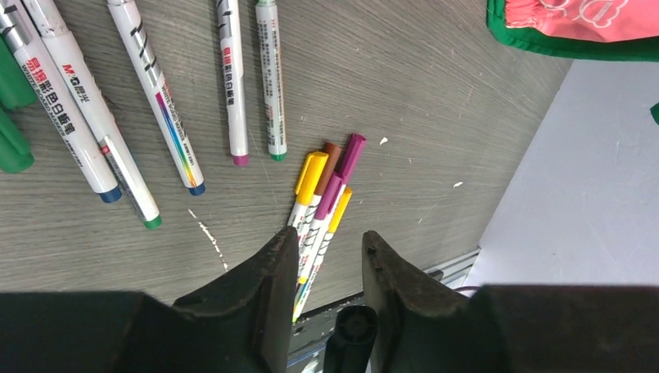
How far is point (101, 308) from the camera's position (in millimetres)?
33

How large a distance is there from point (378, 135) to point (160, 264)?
20.0 cm

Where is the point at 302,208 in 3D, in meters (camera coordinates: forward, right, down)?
(0.271, -0.020, 0.017)

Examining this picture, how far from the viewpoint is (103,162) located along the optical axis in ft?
0.52

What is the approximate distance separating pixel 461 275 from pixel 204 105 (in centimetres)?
72.7

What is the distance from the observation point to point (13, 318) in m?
0.03

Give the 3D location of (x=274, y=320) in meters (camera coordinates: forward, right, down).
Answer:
(0.082, -0.013, 0.031)

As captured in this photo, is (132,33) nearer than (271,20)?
Yes

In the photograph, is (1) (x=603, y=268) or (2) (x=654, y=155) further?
(1) (x=603, y=268)

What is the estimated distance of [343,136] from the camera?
0.920ft

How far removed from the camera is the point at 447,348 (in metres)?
0.04

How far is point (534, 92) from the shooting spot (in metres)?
0.57

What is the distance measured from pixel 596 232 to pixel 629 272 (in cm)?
8.3

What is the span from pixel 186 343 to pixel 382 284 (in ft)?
0.17

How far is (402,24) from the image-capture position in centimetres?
27.0

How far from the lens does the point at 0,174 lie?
14.2 centimetres

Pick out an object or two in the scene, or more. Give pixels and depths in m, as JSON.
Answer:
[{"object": "dark pen cap", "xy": [347, 343], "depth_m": 0.090}]

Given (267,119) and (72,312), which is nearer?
(72,312)
